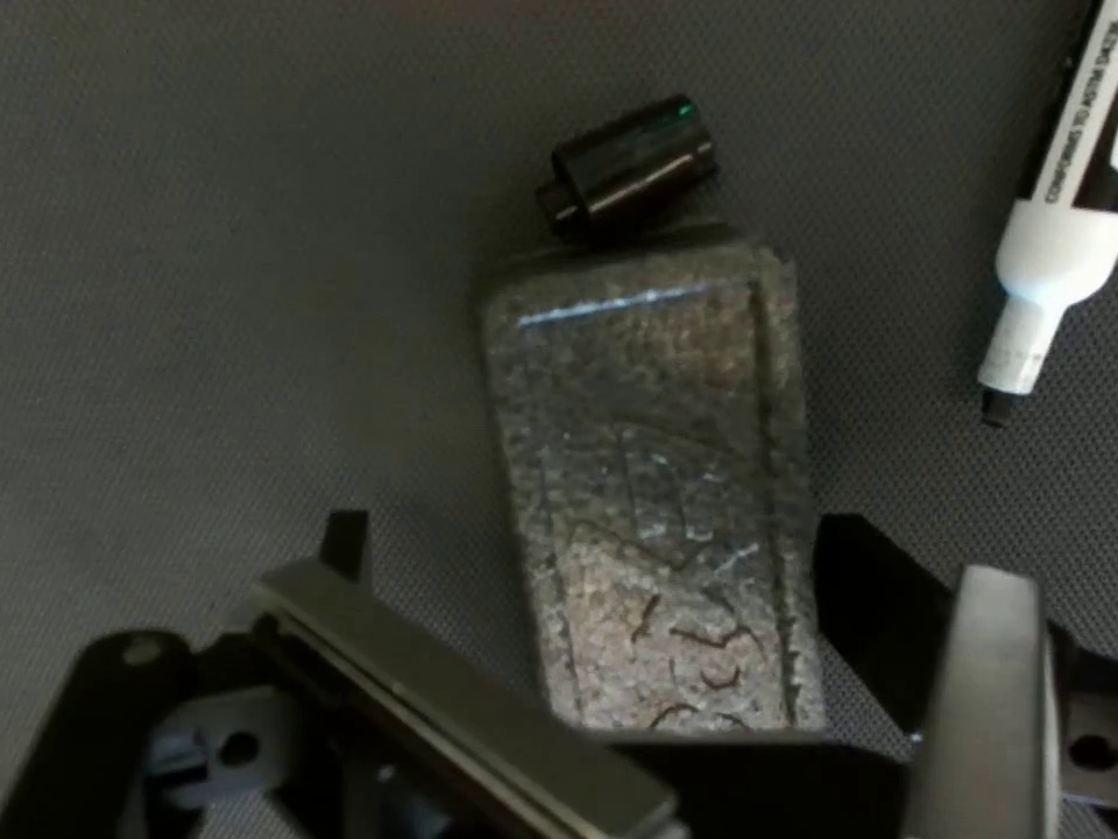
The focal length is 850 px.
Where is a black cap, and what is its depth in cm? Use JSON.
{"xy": [635, 164], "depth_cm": 14.4}
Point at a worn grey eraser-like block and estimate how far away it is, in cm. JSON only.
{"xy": [652, 466], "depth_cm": 13.8}
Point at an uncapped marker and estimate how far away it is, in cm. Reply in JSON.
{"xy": [1069, 255], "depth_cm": 14.0}
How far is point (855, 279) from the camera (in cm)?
15.5
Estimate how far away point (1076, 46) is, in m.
0.136
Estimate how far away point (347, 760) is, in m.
0.096
